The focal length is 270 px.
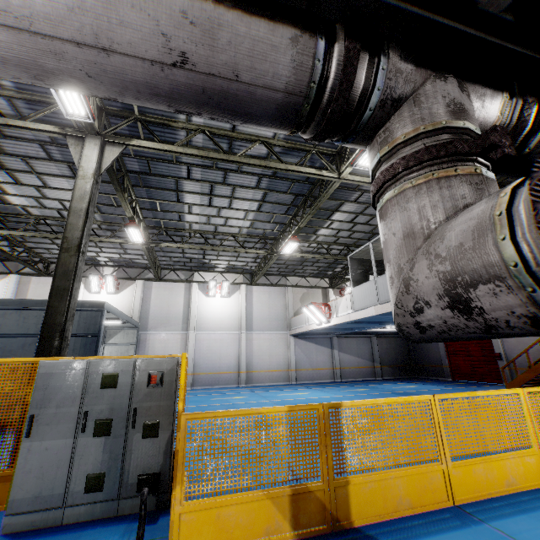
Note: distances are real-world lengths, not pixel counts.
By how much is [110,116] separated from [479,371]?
2570cm

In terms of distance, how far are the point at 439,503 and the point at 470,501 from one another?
0.58 m

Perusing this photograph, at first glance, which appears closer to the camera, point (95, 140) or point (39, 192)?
point (95, 140)

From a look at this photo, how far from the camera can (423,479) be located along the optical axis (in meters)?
4.04

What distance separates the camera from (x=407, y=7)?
1.01m

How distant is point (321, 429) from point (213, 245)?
14.9 meters

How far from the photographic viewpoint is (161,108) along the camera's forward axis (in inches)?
48.8

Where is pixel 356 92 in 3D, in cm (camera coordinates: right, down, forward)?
(38, -78, 118)

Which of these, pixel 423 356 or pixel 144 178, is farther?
pixel 423 356

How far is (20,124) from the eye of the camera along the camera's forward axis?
7.05 meters

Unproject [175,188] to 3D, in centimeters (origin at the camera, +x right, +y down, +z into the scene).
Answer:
(-411, -353, 1170)

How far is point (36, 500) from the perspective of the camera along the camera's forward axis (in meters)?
3.77

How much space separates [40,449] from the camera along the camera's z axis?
394 cm

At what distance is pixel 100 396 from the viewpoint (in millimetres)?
4320

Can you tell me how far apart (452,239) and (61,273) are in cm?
748

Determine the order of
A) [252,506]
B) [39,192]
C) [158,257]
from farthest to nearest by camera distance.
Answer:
[158,257] > [39,192] > [252,506]

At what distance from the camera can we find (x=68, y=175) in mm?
10727

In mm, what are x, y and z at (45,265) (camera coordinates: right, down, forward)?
(-15993, -330, 19203)

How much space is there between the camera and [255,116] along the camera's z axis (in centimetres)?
124

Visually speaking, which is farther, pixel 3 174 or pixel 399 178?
pixel 3 174

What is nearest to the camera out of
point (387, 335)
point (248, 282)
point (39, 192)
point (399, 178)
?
point (399, 178)

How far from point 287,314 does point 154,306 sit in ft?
35.1

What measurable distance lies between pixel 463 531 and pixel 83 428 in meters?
5.43
